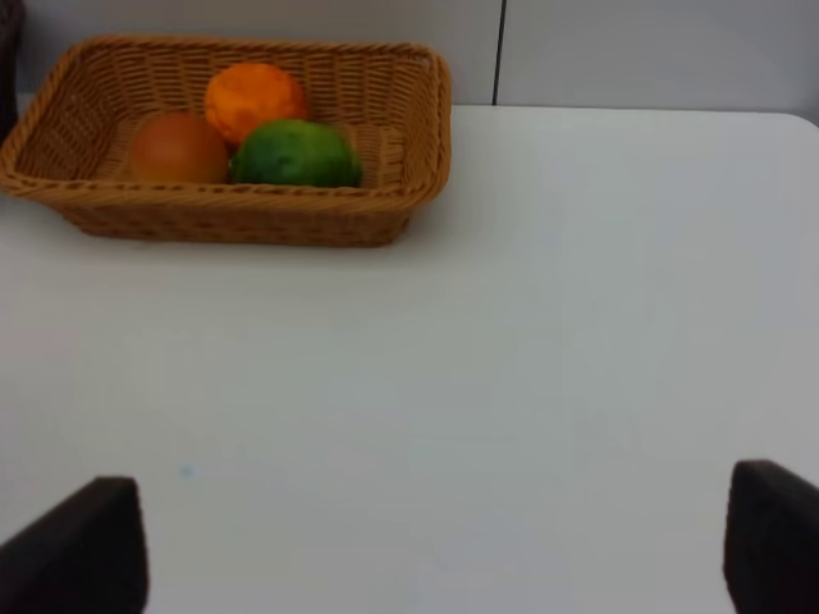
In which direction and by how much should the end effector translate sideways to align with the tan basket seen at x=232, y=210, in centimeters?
10.5 cm to the left
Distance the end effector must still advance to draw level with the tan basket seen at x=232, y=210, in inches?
~15.1 in
